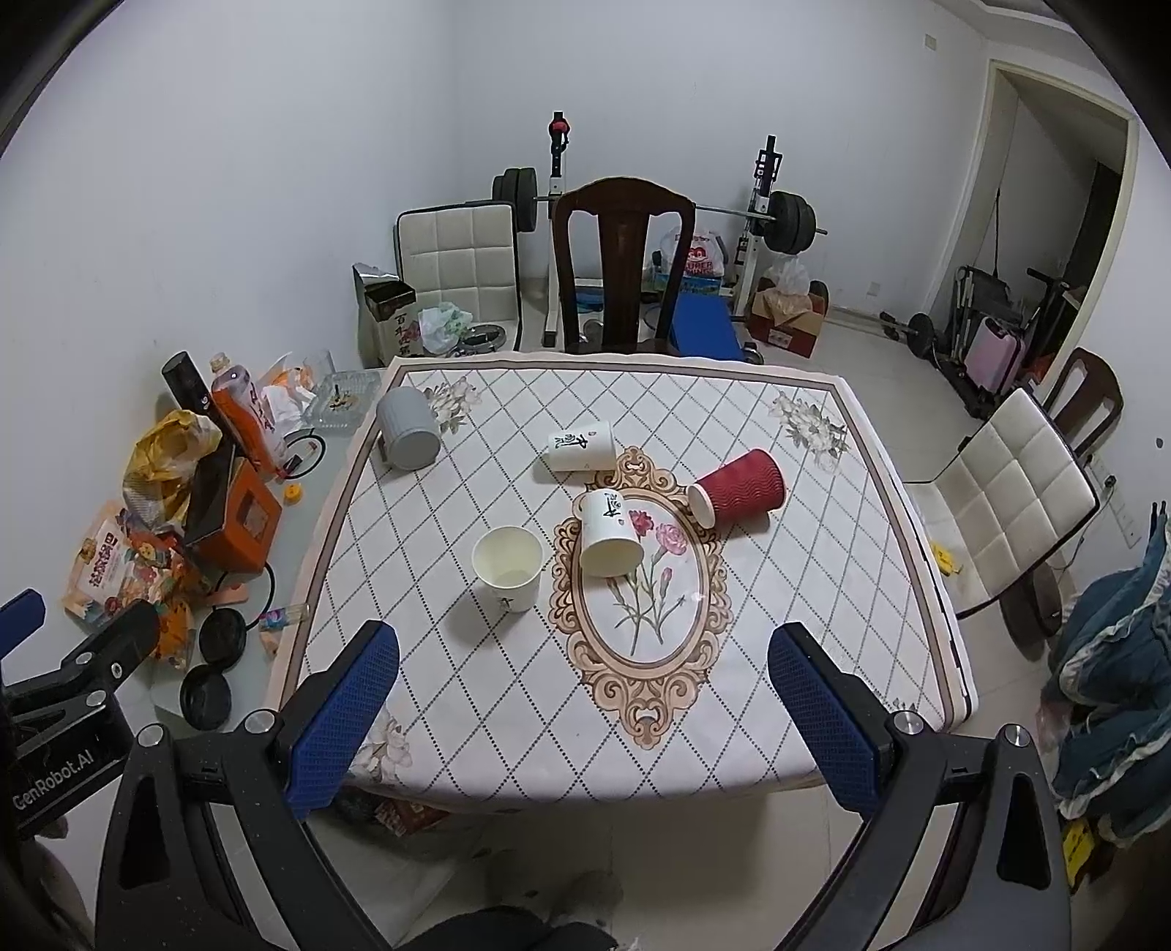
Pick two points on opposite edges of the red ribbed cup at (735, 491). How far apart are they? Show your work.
True size ≈ 7.3 cm
Opposite edges: (727, 464), (744, 518)
Size in pixels = √((744 − 727)² + (518 − 464)²) = 57 px
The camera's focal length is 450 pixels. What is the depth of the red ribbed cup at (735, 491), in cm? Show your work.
Distance from the camera = focal length × true size ÷ size in pixels = 450 × 7.3 ÷ 57 = 57.6 cm
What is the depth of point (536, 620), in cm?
50.1
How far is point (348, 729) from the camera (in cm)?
8.5
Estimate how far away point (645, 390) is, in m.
0.754
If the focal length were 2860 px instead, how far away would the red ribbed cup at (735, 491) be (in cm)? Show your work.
Distance from the camera = focal length × true size ÷ size in pixels = 2860 × 7.3 ÷ 57 = 366.3 cm
